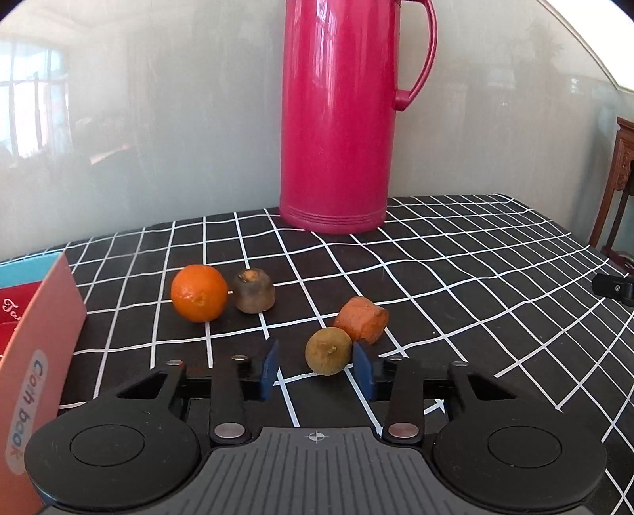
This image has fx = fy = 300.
### After rotating the image 180 degrees, would the pink thermos be shown lower than the small olive-brown fruit near (328, 351)?
Yes

### If this scene were split into depth-ordered layers for compositing, would the layer for the carrot stub sit below the layer for the pink thermos?
No

